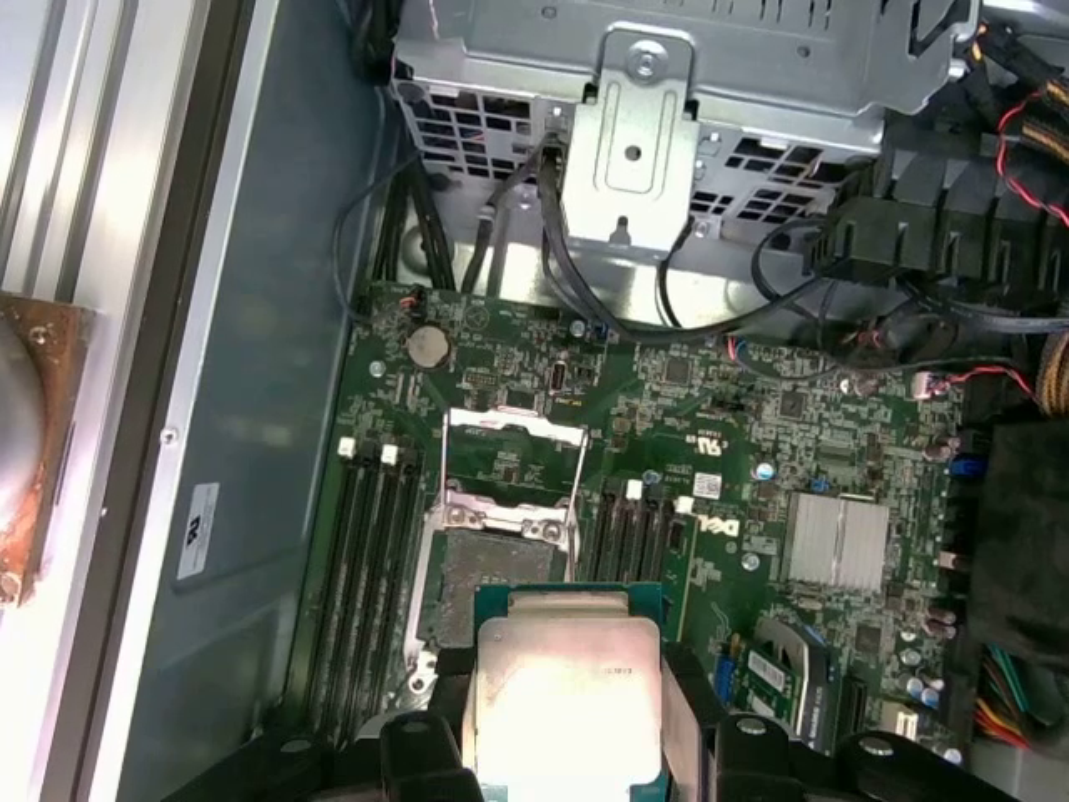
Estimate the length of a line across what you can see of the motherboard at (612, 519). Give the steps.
Physical size ≈ 30.3 cm
Endpoints: (317, 510), (941, 529)
Size in the image = √((941 - 317)² + (529 - 510)²) = 624 px
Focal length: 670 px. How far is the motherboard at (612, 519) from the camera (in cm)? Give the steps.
Depth = focal length × physical size / size in the image = 670 × 30.3 / 624 = 32.5 cm
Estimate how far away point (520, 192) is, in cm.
34.3
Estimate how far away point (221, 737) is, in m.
0.261
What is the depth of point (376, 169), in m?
0.328
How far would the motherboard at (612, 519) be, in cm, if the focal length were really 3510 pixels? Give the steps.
Depth = focal length × physical size / size in the image = 3510 × 30.3 / 624 = 170.4 cm
